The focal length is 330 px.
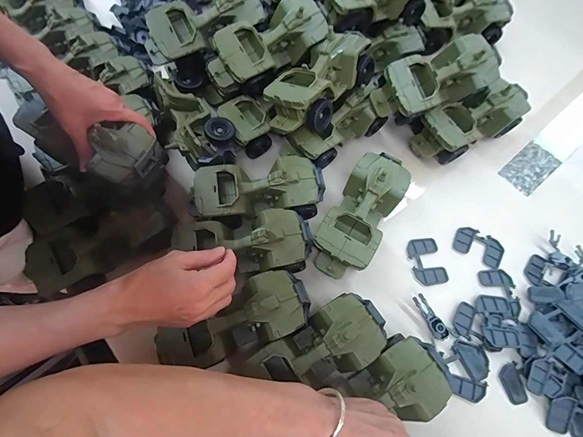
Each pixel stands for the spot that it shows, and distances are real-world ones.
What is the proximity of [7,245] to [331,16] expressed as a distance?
566 millimetres

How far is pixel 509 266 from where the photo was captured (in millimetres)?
510

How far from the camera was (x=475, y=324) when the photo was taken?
18.45 inches

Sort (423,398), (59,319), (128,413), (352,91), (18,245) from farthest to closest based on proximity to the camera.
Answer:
(352,91) → (18,245) → (423,398) → (59,319) → (128,413)

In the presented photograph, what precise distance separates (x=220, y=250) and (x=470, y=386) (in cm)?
36.6

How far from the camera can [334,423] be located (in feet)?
0.966

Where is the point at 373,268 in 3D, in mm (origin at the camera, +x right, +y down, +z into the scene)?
(119, 73, 494)

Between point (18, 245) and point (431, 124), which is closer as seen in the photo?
point (18, 245)

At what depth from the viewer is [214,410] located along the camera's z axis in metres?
0.246

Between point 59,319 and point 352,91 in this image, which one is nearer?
point 59,319

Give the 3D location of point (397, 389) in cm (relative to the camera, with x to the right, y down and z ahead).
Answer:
(11.4, 18.5, 36.7)

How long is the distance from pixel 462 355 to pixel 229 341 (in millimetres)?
307

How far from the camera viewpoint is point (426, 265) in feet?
1.642

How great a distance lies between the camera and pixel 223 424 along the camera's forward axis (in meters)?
0.246

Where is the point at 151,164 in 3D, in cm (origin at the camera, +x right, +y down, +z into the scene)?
(-16.7, -6.5, 38.2)

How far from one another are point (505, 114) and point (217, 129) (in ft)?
1.462

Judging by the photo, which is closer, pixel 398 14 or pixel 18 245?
pixel 18 245

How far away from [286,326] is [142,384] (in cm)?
19.1

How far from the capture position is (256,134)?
492 mm

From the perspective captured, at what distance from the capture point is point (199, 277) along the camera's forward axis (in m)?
0.309

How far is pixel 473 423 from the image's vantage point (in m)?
0.428

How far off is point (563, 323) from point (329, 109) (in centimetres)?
42.1

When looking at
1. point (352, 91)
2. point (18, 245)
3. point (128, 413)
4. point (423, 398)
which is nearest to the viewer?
point (128, 413)
